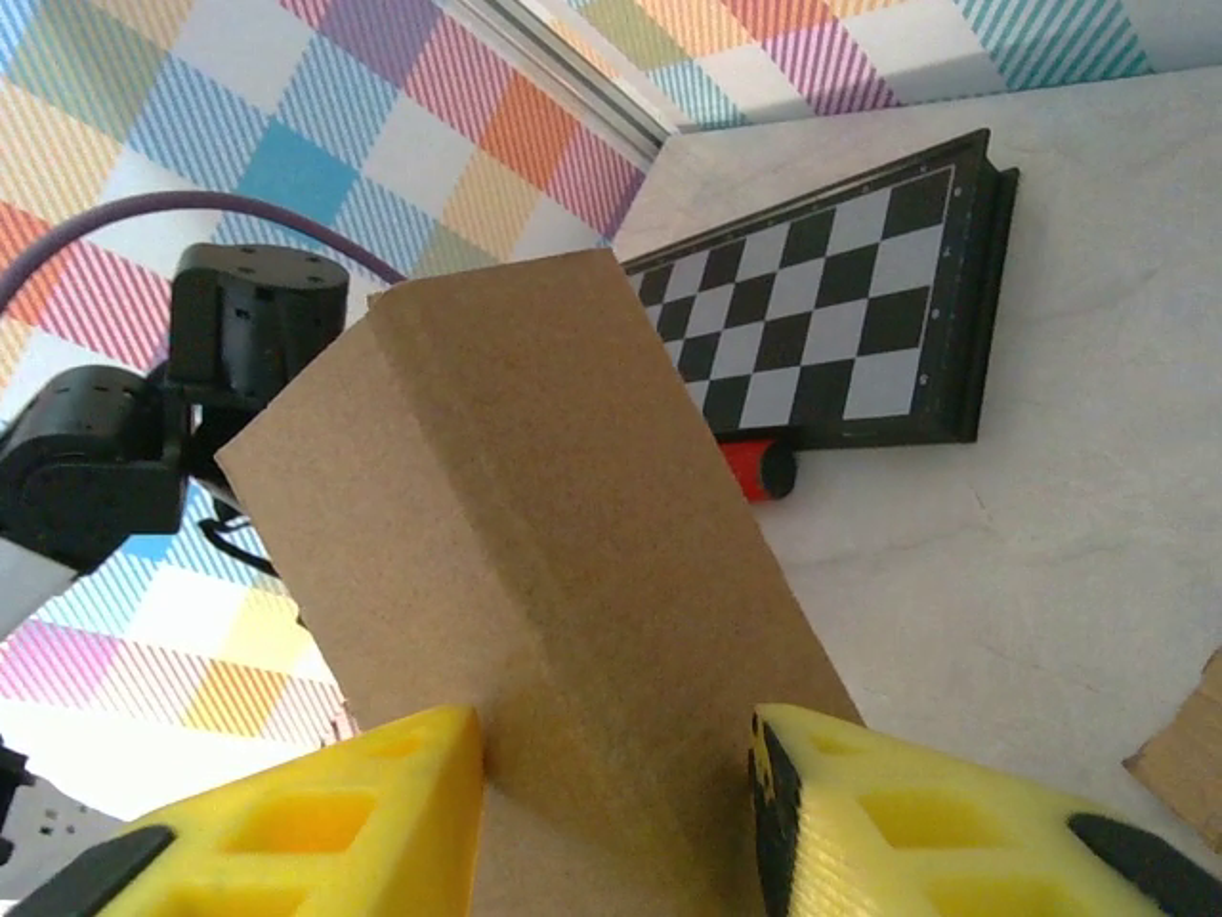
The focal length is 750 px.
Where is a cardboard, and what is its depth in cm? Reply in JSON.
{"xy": [493, 501], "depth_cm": 9.1}
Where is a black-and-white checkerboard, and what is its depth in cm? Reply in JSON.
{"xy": [804, 319], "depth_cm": 48.3}
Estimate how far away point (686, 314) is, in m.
0.584
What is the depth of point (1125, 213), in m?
0.390
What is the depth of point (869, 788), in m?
0.069
